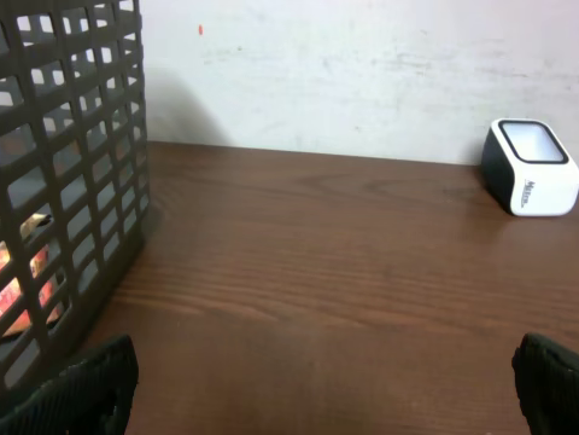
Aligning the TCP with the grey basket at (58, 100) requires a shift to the left.
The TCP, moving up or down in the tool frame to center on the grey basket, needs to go 35 mm up.
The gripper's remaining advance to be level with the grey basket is 153 mm.
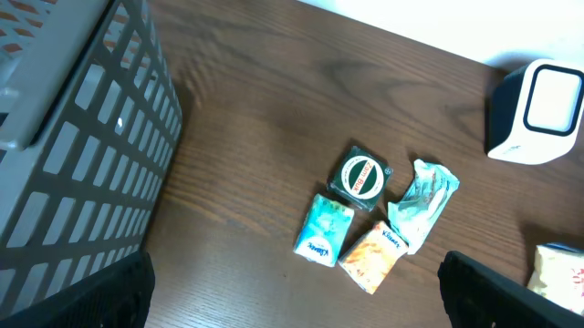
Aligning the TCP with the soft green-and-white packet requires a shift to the right.
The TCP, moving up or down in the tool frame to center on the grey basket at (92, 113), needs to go 26 mm up.
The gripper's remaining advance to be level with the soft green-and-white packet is 228 mm.
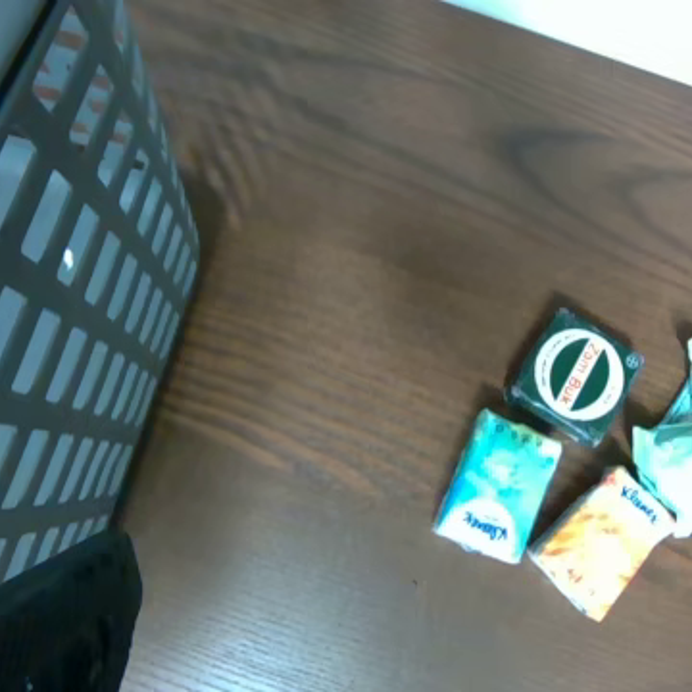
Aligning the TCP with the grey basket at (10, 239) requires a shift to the left.
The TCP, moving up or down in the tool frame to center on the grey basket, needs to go 26 mm up.
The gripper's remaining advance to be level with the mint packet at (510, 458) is 222 mm.
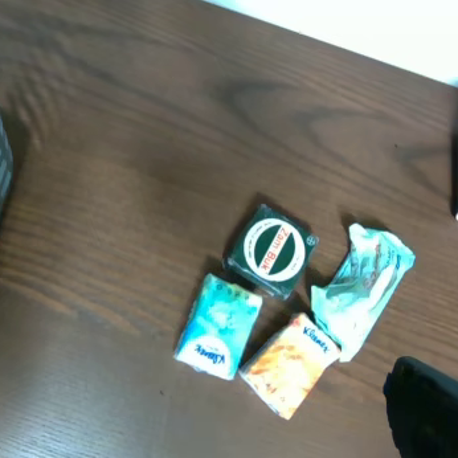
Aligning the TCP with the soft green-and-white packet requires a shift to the right.
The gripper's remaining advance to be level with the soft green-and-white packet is 228 mm.
